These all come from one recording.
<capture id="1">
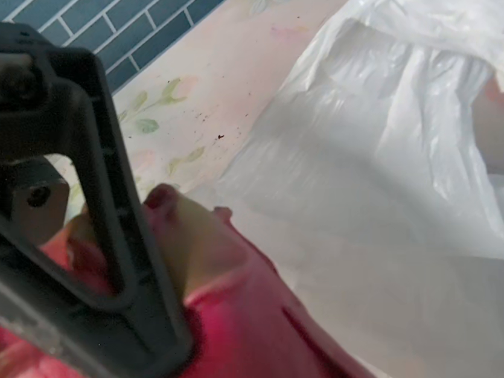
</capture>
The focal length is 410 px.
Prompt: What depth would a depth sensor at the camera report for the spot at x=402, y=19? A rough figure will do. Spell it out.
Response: one hundred forty millimetres

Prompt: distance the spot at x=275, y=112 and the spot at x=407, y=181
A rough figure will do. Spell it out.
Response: fifty-six millimetres

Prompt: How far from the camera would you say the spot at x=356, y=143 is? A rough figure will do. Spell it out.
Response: one hundred seventy-seven millimetres

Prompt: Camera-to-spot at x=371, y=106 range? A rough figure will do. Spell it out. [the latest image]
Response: one hundred seventy-one millimetres

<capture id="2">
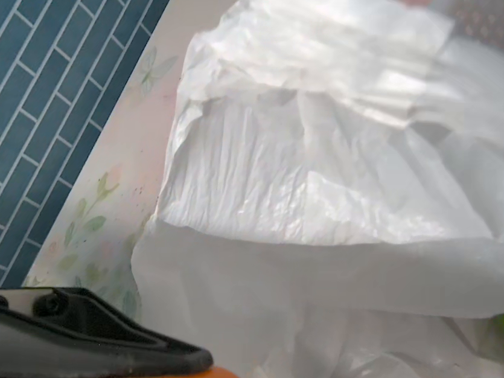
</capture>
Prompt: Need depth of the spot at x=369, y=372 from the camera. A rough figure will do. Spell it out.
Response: three hundred seventeen millimetres

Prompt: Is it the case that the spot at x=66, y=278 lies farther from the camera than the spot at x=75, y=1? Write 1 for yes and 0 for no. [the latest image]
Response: 0

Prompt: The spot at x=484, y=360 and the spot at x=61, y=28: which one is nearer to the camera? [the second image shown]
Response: the spot at x=484, y=360

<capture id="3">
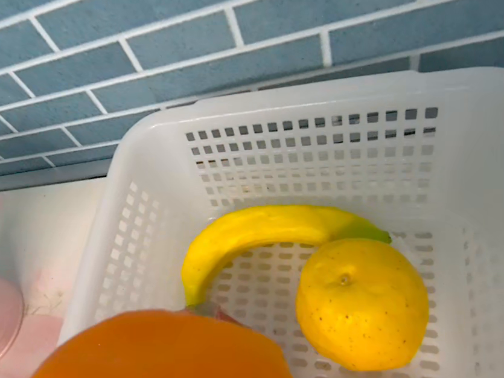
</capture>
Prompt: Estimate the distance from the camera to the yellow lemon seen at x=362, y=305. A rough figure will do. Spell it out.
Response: two hundred forty-one millimetres

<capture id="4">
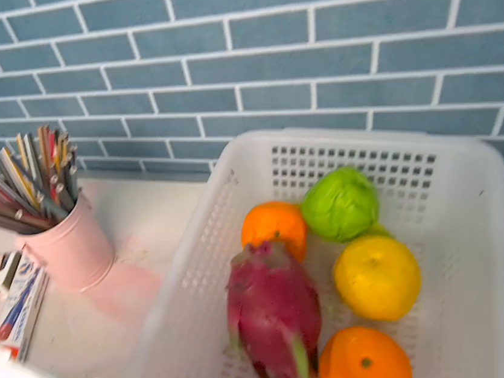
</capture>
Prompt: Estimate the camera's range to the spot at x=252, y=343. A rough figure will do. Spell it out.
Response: three hundred seventy-three millimetres

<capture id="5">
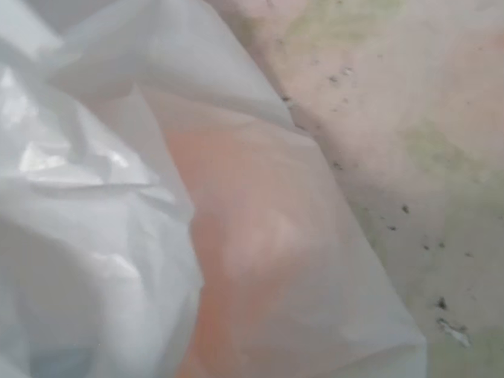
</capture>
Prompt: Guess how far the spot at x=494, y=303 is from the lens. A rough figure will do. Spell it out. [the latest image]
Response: one hundred sixty-five millimetres

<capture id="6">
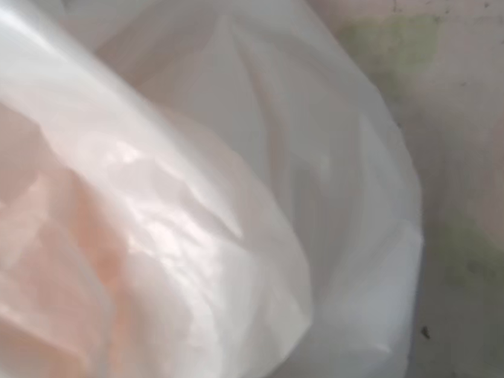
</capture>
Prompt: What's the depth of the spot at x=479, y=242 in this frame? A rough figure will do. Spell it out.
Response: one hundred twenty-nine millimetres

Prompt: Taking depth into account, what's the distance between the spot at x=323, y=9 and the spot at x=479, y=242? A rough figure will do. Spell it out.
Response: eighty-four millimetres

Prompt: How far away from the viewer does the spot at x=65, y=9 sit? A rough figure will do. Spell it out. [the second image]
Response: seven hundred four millimetres

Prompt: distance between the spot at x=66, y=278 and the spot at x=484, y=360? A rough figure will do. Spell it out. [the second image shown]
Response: five hundred thirteen millimetres

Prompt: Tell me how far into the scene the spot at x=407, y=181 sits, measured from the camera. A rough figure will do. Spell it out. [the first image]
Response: one hundred seventy-five millimetres

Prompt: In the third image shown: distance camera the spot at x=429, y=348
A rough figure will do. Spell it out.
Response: two hundred ninety-three millimetres

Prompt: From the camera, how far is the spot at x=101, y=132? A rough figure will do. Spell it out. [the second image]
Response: seven hundred eighteen millimetres

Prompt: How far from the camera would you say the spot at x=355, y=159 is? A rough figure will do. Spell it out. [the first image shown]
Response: one hundred seventy-nine millimetres

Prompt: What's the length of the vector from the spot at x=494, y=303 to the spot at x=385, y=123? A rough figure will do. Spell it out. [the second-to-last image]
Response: seventy-one millimetres

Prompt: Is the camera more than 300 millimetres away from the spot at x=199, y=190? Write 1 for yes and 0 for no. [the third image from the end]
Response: 1

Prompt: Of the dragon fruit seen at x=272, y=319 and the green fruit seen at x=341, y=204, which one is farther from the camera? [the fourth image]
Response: the green fruit

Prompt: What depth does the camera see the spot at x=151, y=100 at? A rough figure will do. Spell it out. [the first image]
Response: six hundred twenty-seven millimetres

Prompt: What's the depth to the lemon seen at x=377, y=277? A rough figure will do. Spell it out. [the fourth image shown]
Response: three hundred ninety-seven millimetres

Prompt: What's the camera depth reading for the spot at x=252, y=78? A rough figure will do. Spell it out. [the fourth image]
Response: five hundred twenty-two millimetres

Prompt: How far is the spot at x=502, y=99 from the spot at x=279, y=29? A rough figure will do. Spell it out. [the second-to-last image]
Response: eighty-six millimetres

